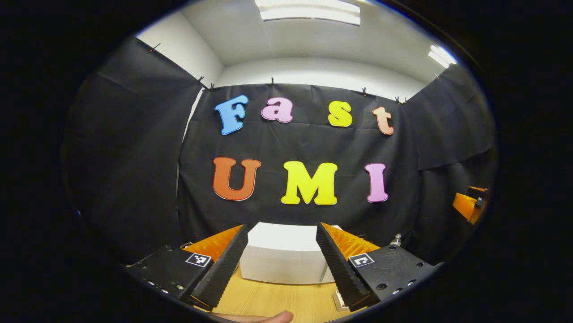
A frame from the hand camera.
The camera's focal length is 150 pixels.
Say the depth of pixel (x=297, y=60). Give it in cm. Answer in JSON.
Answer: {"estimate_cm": 157.6}
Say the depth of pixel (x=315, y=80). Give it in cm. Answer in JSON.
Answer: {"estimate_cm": 146.1}
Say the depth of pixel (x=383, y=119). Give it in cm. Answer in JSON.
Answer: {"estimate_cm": 93.1}
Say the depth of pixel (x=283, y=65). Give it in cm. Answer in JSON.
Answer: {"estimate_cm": 156.2}
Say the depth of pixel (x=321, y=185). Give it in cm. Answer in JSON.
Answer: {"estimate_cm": 84.6}
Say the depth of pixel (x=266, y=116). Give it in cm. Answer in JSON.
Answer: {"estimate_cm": 94.4}
